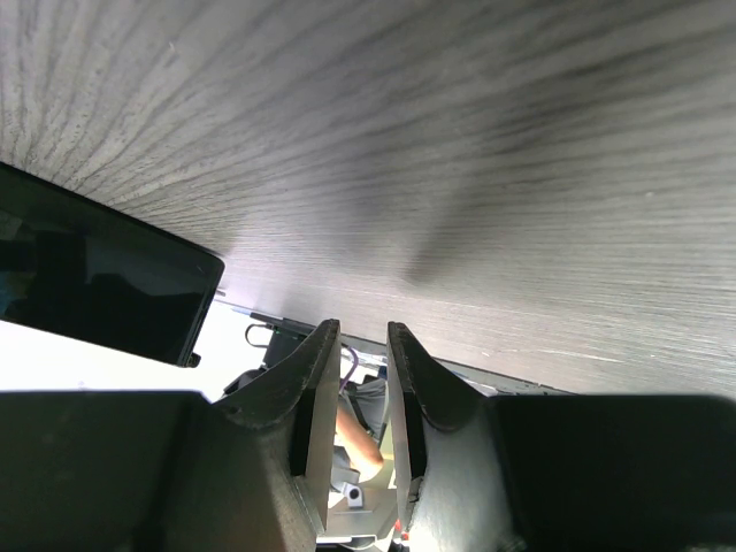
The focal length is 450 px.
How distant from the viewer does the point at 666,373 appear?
14.4 cm

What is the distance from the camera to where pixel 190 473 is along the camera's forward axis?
3.8 cm

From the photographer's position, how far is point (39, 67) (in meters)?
0.07

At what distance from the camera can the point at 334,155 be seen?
0.07 m

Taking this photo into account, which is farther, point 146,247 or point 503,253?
point 146,247

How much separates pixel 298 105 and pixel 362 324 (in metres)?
0.28

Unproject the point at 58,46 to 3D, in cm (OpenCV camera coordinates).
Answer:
(-4.2, -3.1, 6.0)

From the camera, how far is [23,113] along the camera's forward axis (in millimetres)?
94

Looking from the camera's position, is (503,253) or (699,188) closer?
(699,188)

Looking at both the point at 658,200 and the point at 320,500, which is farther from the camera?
the point at 320,500

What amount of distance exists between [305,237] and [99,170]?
2.33 inches

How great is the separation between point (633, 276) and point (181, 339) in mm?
178

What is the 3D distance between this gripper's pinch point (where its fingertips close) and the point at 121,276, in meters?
0.10

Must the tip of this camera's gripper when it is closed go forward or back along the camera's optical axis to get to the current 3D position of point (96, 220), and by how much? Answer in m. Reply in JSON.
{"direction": "forward", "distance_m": 0.025}

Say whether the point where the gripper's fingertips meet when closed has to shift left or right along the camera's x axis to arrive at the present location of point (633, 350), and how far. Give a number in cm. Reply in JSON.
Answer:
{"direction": "right", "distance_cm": 7.7}

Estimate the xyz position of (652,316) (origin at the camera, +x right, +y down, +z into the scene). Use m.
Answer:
(0.058, 0.009, 0.092)

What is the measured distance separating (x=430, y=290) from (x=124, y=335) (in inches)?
5.15

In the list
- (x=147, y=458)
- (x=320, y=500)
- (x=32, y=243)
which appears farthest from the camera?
(x=32, y=243)

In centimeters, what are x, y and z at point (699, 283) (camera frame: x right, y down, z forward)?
(5.1, 0.1, 6.9)

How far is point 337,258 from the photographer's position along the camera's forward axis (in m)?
0.14

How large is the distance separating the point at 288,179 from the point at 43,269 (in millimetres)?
138

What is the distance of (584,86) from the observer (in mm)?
38

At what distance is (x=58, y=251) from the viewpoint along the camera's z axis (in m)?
0.17

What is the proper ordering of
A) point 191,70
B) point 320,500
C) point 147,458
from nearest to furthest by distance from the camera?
point 147,458 < point 191,70 < point 320,500

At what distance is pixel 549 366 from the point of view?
217 mm

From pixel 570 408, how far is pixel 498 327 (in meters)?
0.13

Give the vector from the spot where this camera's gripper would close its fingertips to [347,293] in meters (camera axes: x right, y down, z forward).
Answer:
(-0.007, -0.010, 0.048)
